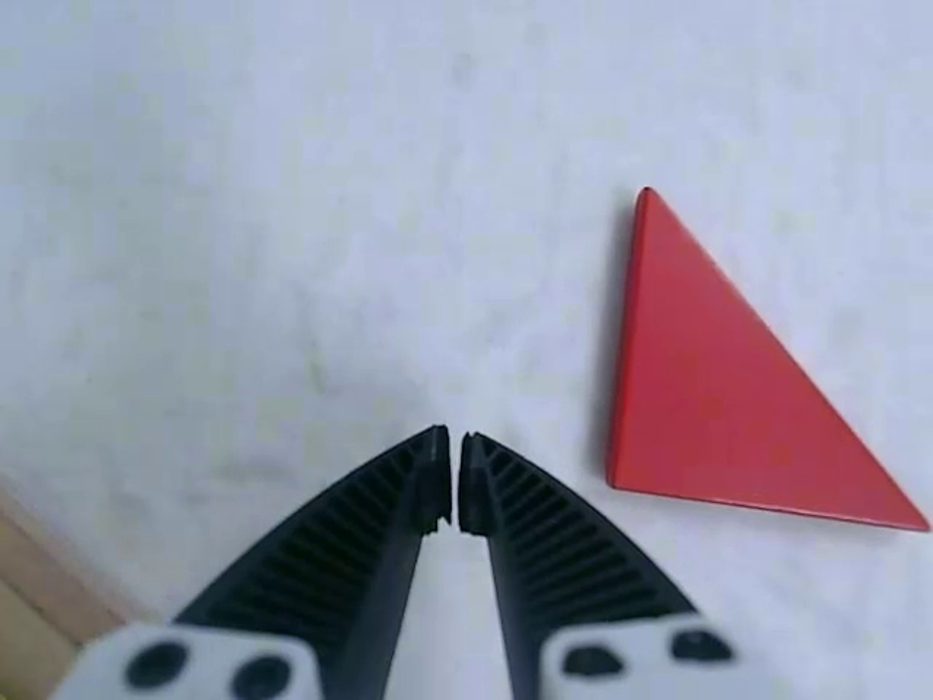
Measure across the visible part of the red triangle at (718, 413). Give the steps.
Physical size ≈ 4.8 cm
Opposite edges: (626, 491), (790, 355)
Size in the image = sqrt((790 - 626)^2 + (491 - 355)^2) = 213 px
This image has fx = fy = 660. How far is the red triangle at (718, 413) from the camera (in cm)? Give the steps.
Depth = focal length * physical size / size in the image = 660 * 4.8 / 213 = 14.9 cm
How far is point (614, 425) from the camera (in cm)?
14.7
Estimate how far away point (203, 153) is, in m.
0.16
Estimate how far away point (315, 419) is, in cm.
15.4
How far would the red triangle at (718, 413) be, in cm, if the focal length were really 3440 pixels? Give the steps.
Depth = focal length * physical size / size in the image = 3440 * 4.8 / 213 = 77.5 cm
